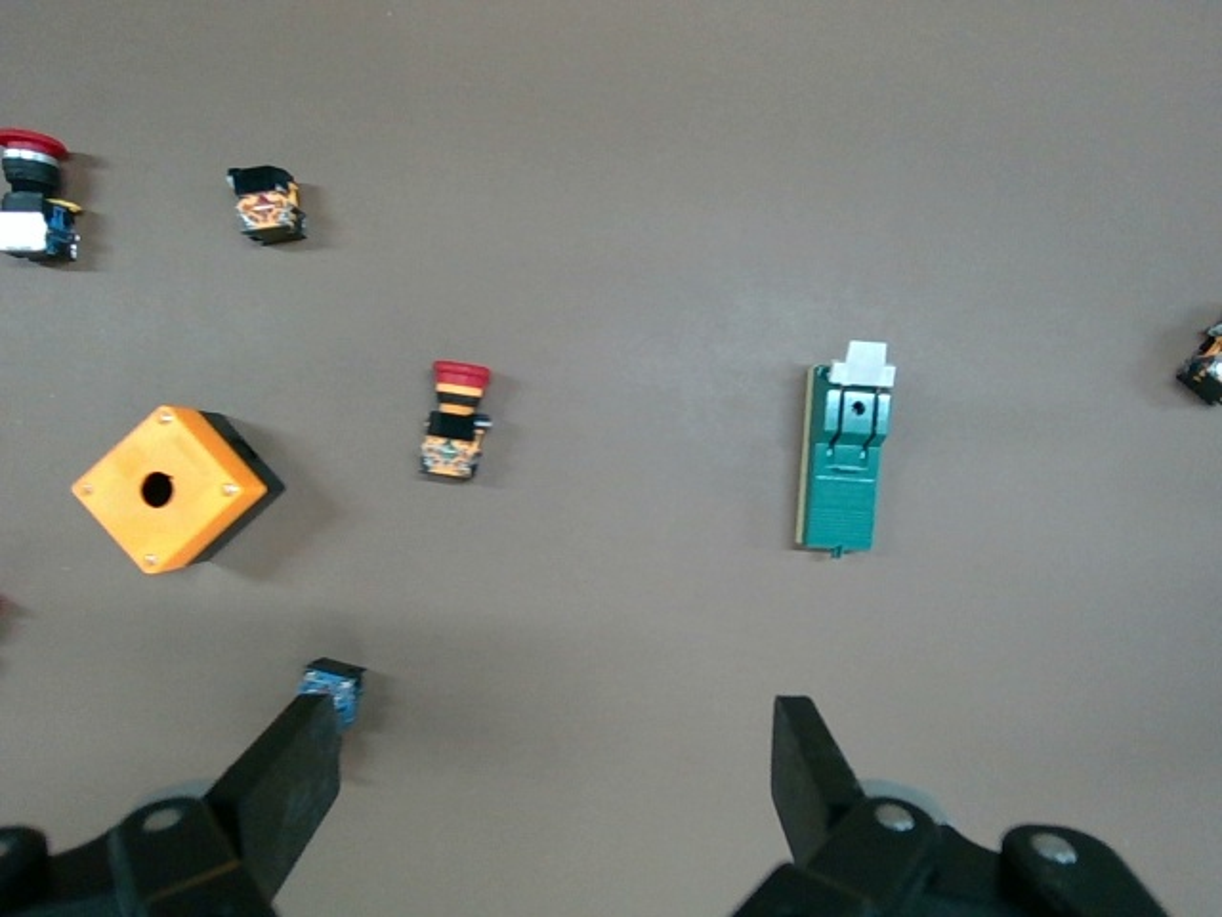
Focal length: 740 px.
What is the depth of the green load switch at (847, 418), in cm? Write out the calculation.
Physical size ≈ 13.9 cm
Edge pixels: (837, 557), (854, 341)
Apparent size = √((854 − 837)² + (557 − 341)²) = 217 px
Distance from the camera = focal length × physical size / apparent size = 740 × 13.9 / 217 = 47.4 cm
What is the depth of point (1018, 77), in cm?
50.6
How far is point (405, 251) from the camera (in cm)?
50.4
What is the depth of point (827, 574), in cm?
50.6
